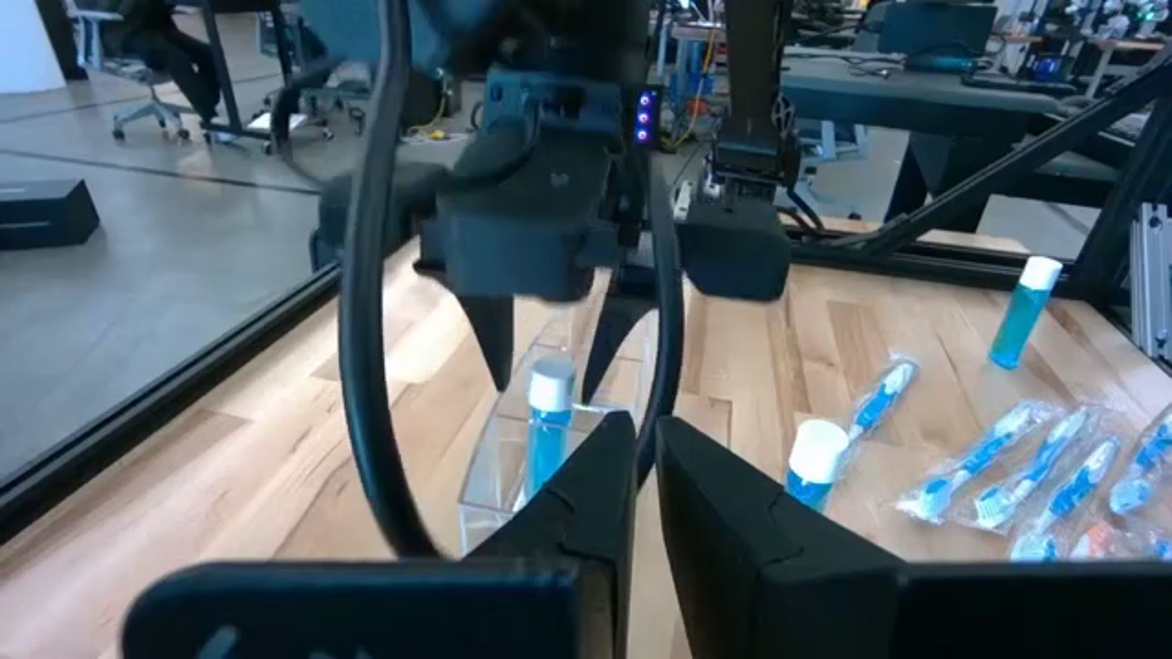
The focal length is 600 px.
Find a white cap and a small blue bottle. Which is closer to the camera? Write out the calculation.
White cap: pixel (819, 445), depth ~ 26.1 cm
Small blue bottle: pixel (1039, 275), depth ~ 42.9 cm
Depths: 26.1 < 42.9
Answer: white cap
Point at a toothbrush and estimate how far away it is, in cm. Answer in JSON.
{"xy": [998, 502], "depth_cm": 33.1}
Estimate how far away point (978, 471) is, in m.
0.35
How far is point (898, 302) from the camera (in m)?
0.55
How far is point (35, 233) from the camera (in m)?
2.20
